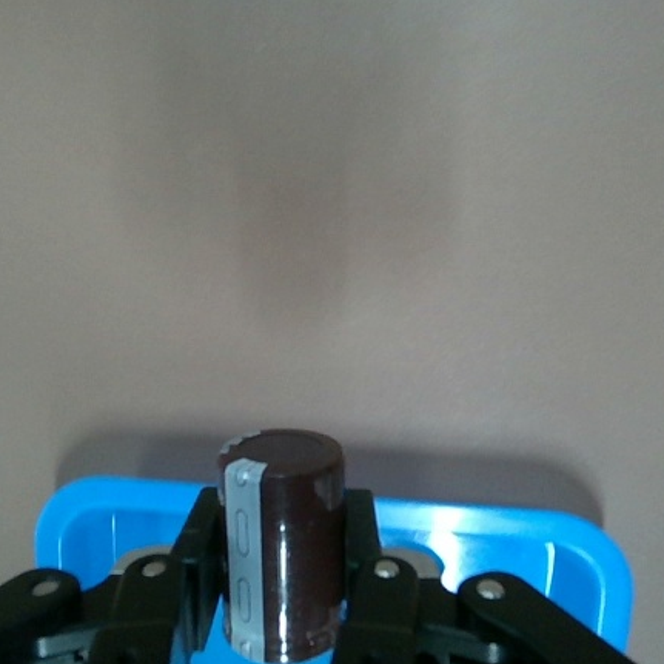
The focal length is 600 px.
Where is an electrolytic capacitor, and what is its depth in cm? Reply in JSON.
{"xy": [287, 513], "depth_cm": 12.6}
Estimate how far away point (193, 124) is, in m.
0.259
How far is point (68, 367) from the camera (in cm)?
28.6
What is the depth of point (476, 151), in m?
0.249
